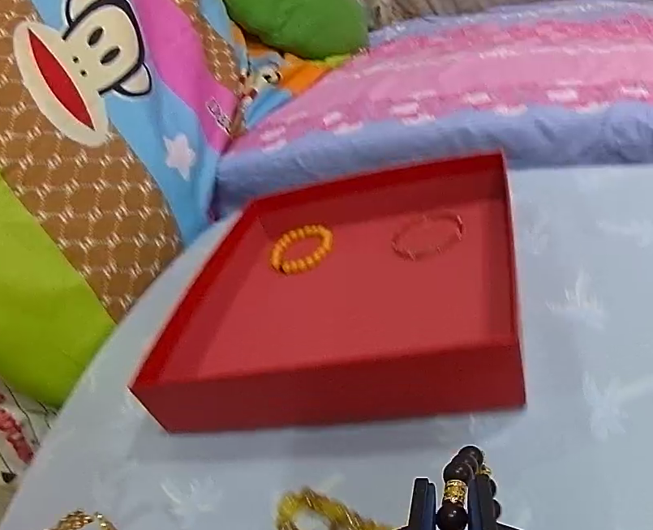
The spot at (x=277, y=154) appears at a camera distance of 639 mm.
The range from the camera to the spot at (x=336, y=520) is 227 mm.
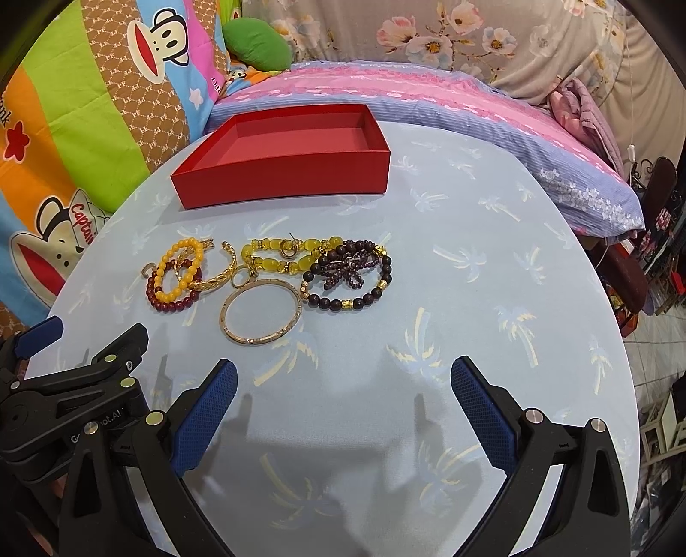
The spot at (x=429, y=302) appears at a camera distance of 191 mm.
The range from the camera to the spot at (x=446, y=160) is 339 mm.
